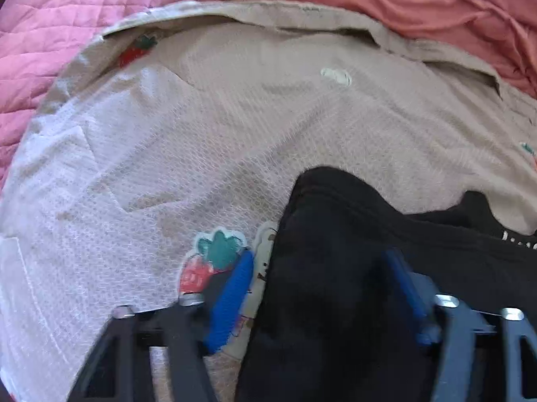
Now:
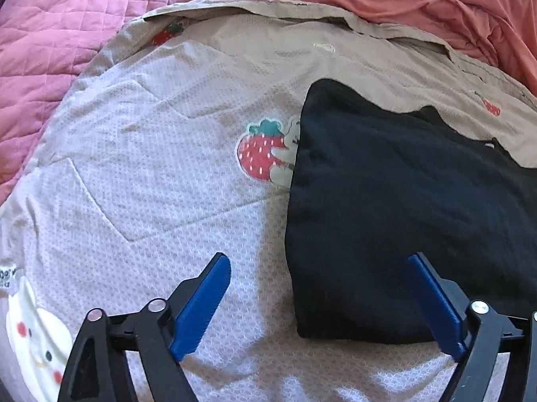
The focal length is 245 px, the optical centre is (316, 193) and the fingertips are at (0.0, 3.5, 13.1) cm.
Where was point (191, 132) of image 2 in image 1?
[124, 239]
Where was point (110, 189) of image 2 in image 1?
[51, 301]
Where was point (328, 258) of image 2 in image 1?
out of view
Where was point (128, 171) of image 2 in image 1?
[65, 281]
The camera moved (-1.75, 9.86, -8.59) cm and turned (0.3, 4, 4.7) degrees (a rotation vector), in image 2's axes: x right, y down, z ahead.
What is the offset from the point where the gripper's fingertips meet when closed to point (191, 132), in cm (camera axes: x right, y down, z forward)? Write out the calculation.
In image 1: (124, 239)
Lens distortion: too large to triangulate
Depth by eye ≈ 20.2 cm
Right of the camera ≈ -11.7 cm
Down from the camera ≈ -5.6 cm
From the fingertips = (right, down, depth) - fingertips = (-11.7, -5.6, 20.2) - (0.0, 3.5, 13.1) = (-11.7, -9.1, 7.1) cm
Between the fingers? no
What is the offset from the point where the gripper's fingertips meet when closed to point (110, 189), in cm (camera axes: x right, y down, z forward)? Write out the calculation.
In image 1: (51, 301)
Lens distortion: too large to triangulate
Depth by eye ≈ 15.3 cm
Right of the camera ≈ -17.5 cm
Down from the camera ≈ -0.3 cm
From the fingertips = (right, down, depth) - fingertips = (-17.5, -0.3, 15.3) - (0.0, 3.5, 13.1) = (-17.5, -3.8, 2.2) cm
Between the fingers? no
